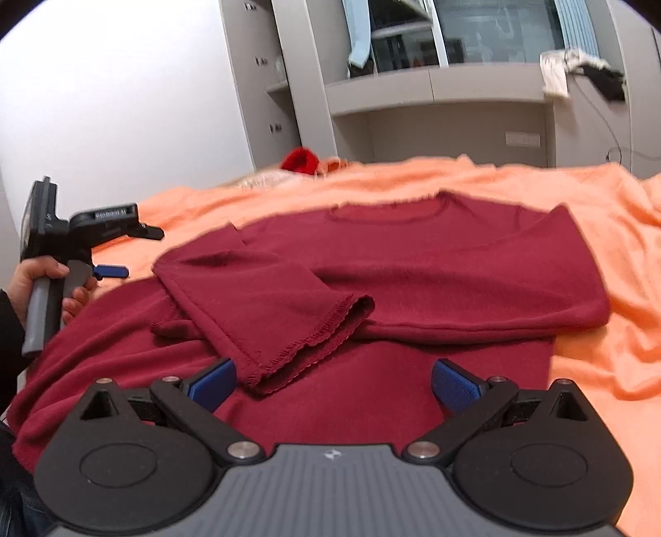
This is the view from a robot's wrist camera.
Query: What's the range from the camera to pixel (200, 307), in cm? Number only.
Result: 23.8
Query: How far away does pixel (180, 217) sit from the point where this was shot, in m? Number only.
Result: 0.674
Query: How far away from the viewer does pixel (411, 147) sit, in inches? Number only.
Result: 88.2
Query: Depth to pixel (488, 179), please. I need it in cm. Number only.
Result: 50.9
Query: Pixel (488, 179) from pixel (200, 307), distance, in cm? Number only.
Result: 54.3
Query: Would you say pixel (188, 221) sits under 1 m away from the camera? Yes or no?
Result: Yes
